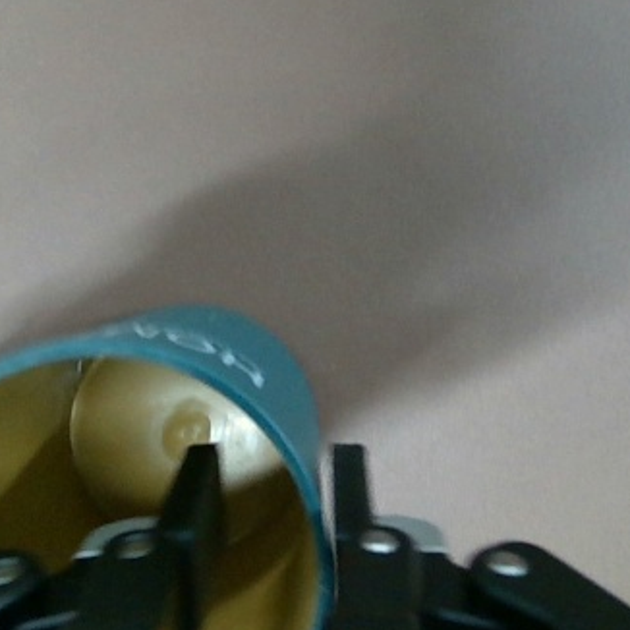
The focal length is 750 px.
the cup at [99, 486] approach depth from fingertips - 0.037m
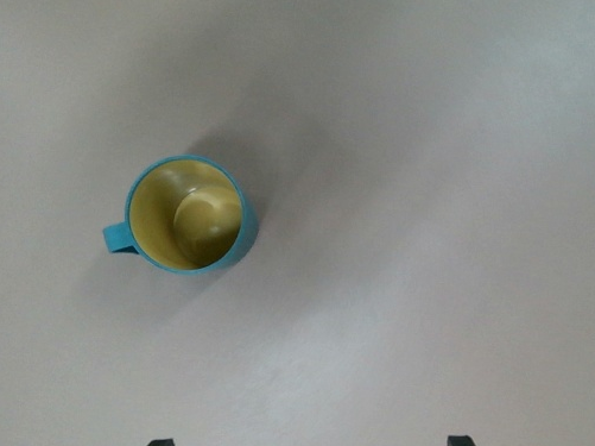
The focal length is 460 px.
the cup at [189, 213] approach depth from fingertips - 0.241m
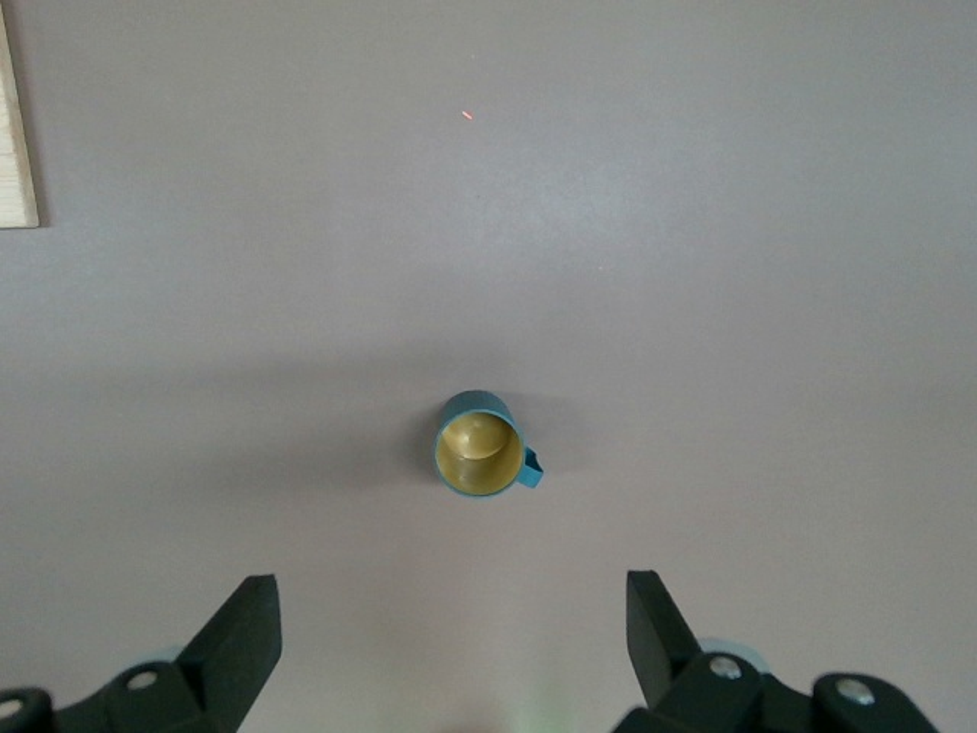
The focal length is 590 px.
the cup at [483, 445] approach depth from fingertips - 0.435m
